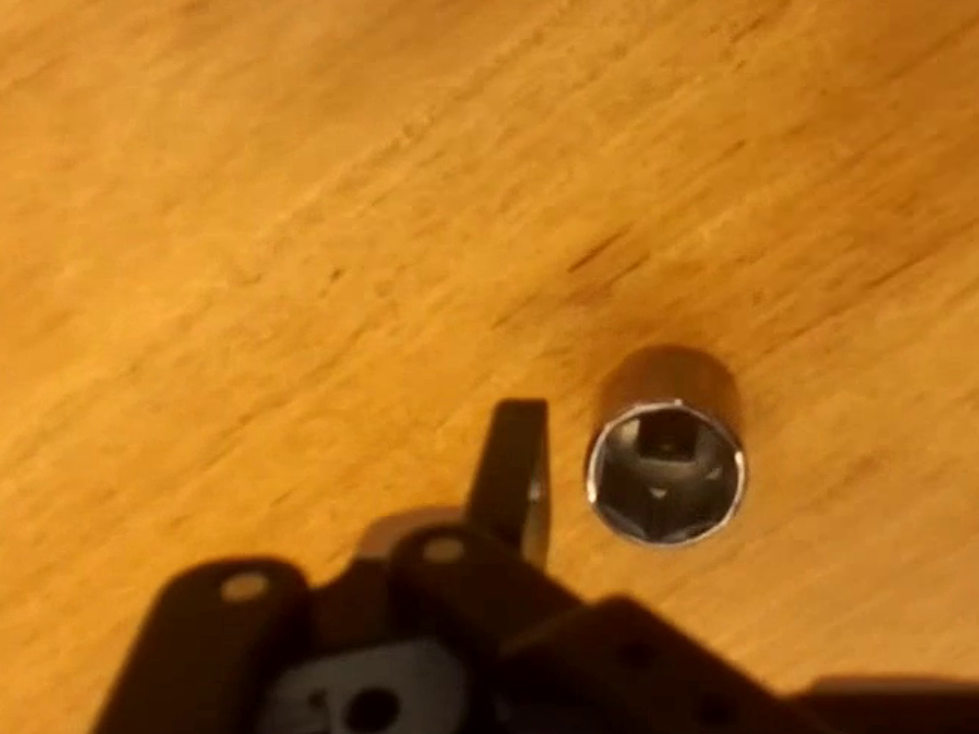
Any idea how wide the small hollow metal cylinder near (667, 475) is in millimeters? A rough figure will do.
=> 25 millimetres
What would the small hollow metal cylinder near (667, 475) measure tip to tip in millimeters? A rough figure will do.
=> 36 millimetres
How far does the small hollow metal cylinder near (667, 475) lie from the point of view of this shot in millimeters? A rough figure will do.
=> 185 millimetres
